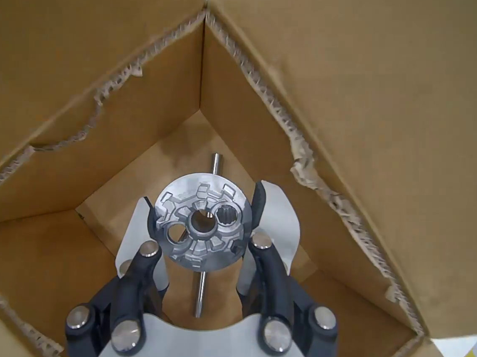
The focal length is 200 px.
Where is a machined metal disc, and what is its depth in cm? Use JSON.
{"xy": [218, 243], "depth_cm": 12.7}
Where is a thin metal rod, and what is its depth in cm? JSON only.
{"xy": [200, 298], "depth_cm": 27.6}
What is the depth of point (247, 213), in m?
0.125
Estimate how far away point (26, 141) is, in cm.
12.2
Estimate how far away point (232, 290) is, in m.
0.291
